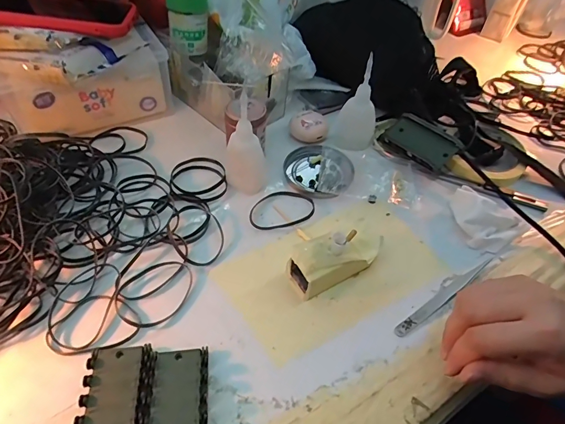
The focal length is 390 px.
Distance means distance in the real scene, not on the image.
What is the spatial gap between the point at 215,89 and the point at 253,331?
0.277 metres

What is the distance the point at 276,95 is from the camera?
501 mm

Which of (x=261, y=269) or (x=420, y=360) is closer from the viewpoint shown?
(x=420, y=360)

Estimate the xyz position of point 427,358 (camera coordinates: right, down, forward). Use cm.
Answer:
(11.8, 11.9, 31.4)

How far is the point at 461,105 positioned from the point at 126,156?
40.5 cm

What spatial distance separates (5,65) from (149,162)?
162 millimetres

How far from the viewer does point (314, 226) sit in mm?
393

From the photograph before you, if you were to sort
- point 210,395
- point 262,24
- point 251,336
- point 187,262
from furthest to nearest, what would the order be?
point 262,24
point 187,262
point 251,336
point 210,395

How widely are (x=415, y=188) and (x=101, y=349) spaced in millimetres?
347

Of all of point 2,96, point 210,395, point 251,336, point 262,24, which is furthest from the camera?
point 262,24

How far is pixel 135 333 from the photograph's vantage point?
309mm

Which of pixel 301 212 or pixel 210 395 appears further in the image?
pixel 301 212

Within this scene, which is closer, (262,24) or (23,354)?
(23,354)

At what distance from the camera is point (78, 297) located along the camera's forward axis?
32.8 centimetres

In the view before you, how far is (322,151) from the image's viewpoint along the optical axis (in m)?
0.465

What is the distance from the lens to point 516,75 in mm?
616

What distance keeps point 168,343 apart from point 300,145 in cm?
27.2

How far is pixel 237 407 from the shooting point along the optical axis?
282mm

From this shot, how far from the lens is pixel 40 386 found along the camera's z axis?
28.3 centimetres

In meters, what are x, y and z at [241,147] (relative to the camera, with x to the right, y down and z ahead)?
(-0.041, -0.065, 0.386)

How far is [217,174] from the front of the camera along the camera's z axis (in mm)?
434

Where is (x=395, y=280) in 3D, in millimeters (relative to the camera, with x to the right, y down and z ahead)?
(105, 63, 357)

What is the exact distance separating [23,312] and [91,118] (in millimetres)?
236
